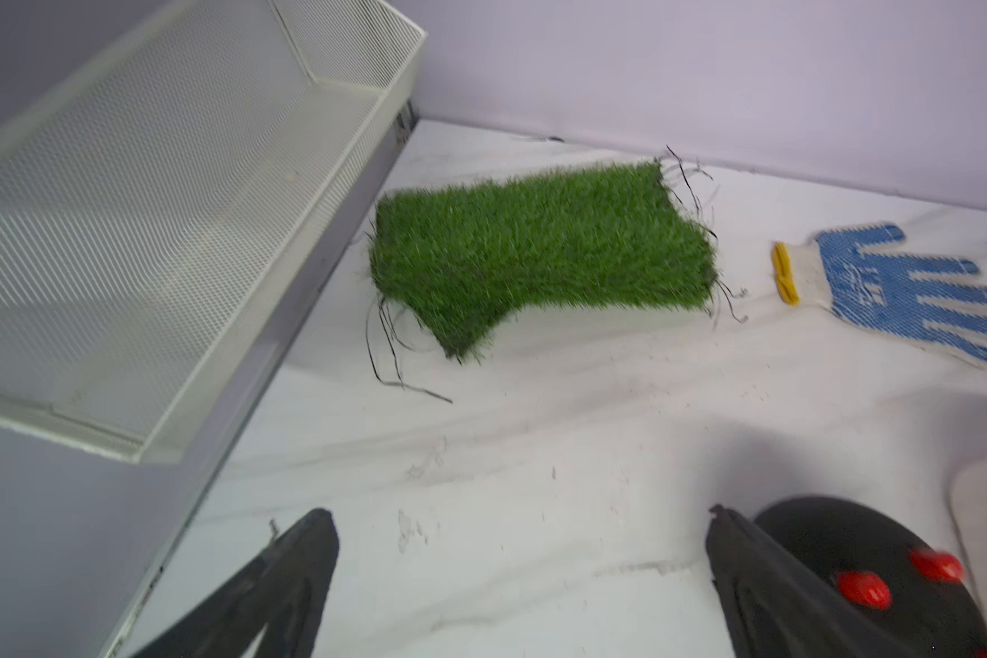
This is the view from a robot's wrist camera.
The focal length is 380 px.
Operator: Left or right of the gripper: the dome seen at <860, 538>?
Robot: Right, I think.
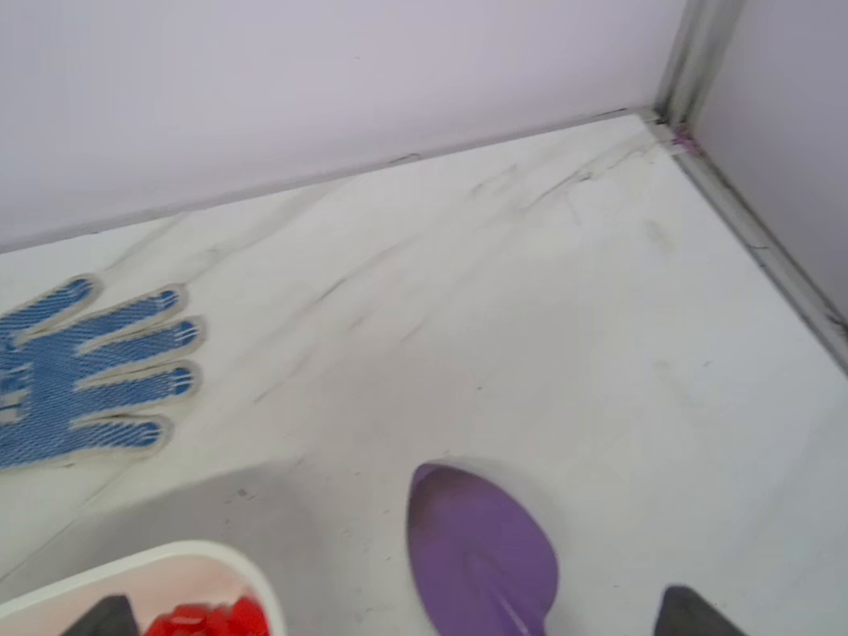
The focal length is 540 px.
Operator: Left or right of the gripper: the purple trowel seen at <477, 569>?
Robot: Right, I think.
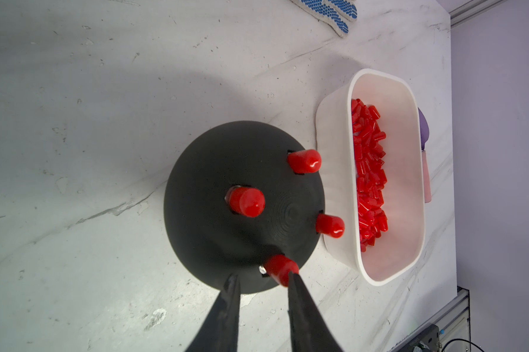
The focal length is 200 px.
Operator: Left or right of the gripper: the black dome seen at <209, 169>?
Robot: Left, I think.
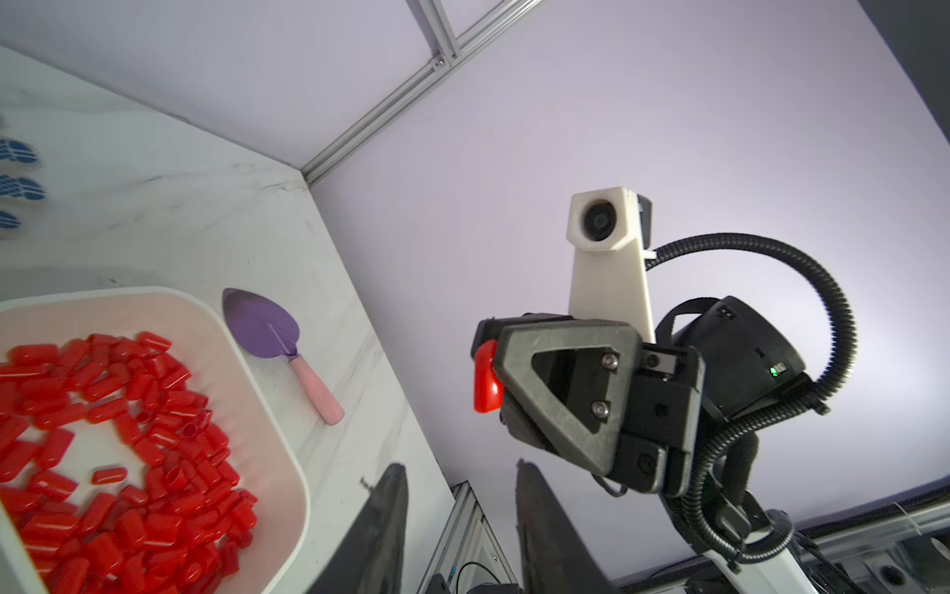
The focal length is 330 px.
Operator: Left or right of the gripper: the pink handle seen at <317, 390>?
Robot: Left, I think.
